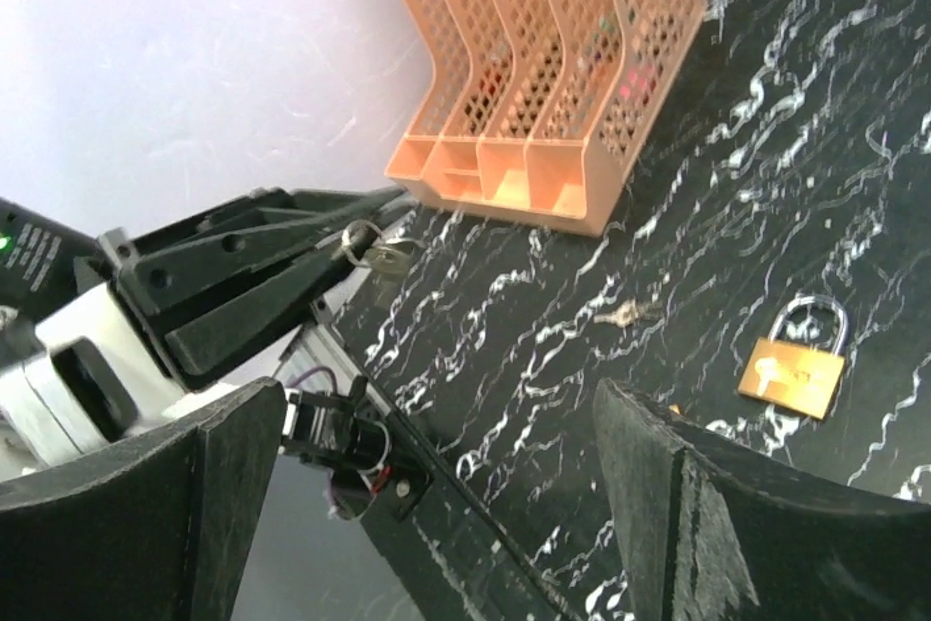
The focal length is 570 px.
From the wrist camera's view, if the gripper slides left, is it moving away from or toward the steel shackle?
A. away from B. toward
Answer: A
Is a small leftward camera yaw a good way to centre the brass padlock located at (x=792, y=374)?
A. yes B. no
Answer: B
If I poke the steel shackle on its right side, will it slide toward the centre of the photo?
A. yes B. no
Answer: A
